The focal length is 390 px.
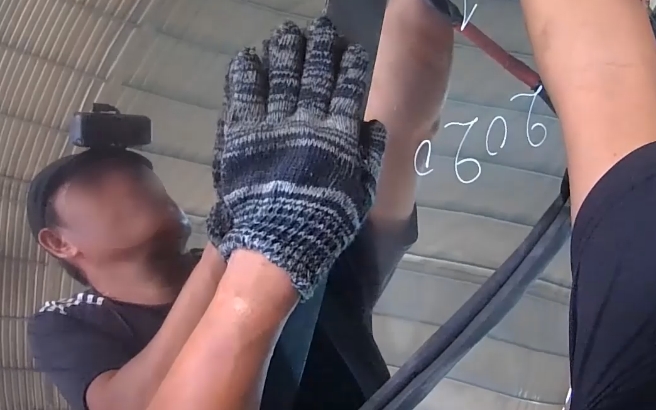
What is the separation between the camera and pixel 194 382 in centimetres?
24.2

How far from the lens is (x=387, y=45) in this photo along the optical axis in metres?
0.516

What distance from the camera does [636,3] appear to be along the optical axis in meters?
0.161

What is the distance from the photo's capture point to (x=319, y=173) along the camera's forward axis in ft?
0.840

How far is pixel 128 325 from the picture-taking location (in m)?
0.593

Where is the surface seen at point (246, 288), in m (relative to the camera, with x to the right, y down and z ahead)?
(-0.053, 0.056, 0.247)

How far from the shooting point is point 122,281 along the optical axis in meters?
0.790

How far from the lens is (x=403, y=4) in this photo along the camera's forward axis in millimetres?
488

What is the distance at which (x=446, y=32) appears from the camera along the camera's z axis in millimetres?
463

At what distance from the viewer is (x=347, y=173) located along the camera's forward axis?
265mm

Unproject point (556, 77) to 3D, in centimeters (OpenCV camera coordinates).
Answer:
(15.7, -7.9, 21.6)
